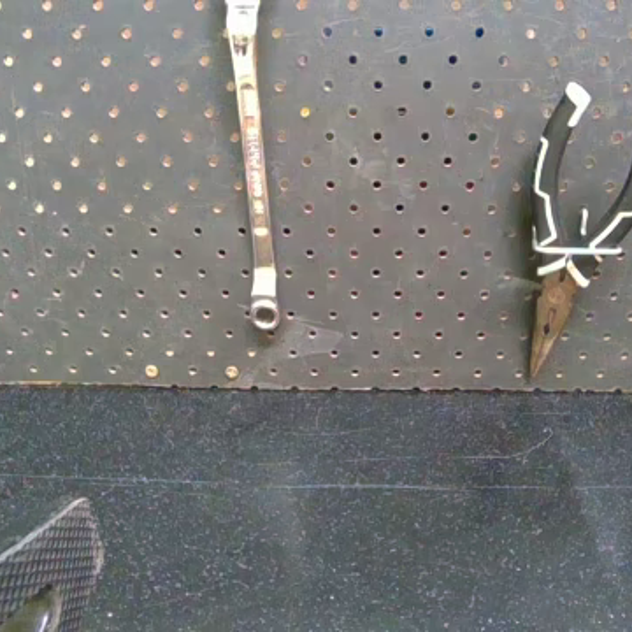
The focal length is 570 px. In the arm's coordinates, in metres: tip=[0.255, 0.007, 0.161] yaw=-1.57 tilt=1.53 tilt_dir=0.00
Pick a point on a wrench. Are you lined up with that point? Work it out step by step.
Wrench: pixel (257, 167)
Going straight down, the gripper lands: below the image
Gap right in the image ≈ -0.070 m
Gap up in the image ≈ 0.235 m
Image right, in the arm's axes = (cos(yaw), sin(yaw)) = (cos(-1.57), sin(-1.57)) = (0.001, -1.000)
Image up, in the arm's axes = (-sin(yaw), cos(yaw)) = (1.000, 0.001)
Move = gap right · image right + gap up · image up = -0.070 · (0.001, -1.000) + 0.235 · (1.000, 0.001) = (0.235, 0.070) m
New position = tip + move = (0.255, 0.007) + (0.235, 0.070) = (0.490, 0.077) m
Length of the move = √(0.235² + 0.070²) = 0.245 m
Lined up (within 0.02 m)? 0.245 ≥ 0.02, so no
